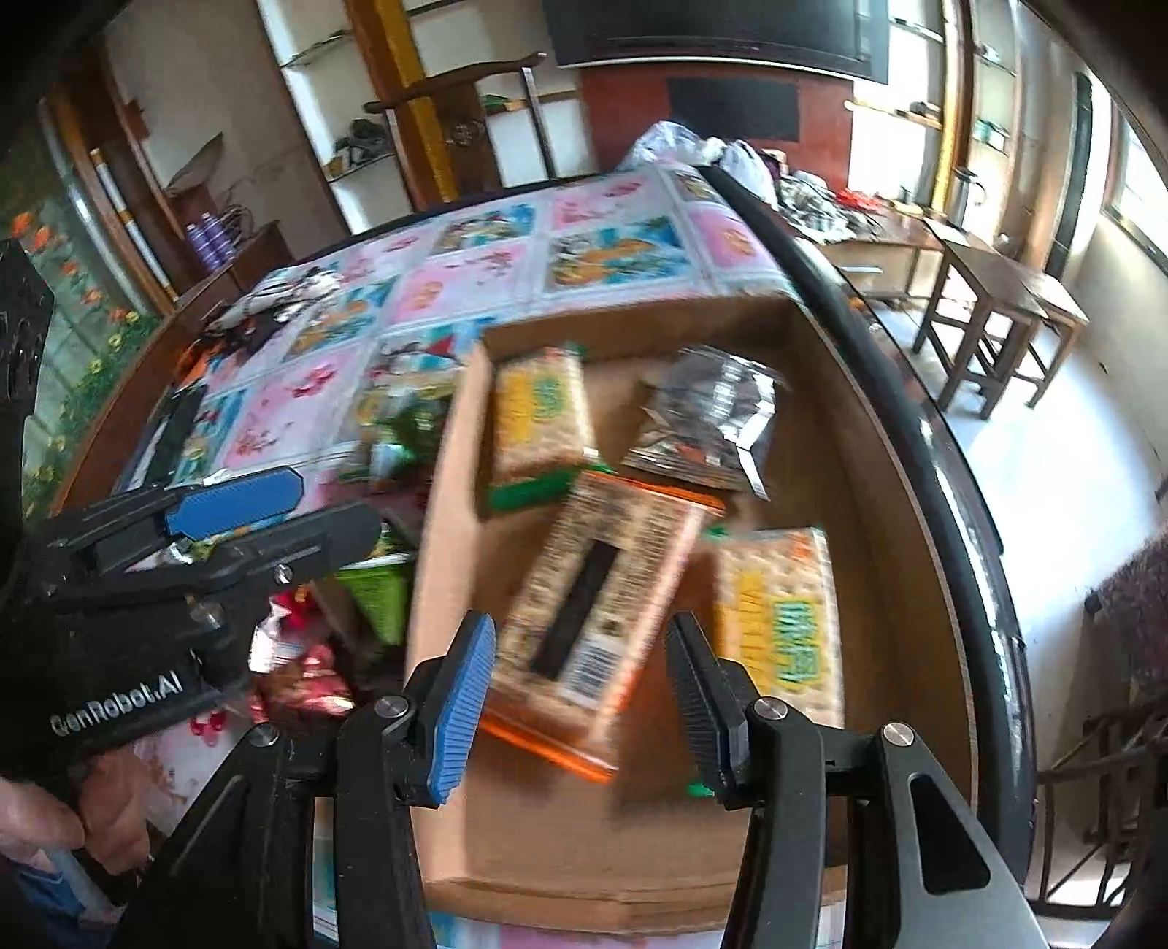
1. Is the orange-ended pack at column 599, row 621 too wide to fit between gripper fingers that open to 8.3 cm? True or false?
False.
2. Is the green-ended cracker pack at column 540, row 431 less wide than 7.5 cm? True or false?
True.
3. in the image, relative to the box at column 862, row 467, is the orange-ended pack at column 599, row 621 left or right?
Left.
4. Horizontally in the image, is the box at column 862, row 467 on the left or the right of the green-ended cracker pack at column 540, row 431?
Right.
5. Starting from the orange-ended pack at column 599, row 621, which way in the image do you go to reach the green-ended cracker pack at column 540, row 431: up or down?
Up.
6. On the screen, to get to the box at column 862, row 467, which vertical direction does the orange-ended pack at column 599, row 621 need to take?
Up.
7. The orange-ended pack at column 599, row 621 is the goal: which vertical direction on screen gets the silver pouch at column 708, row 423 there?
Down.
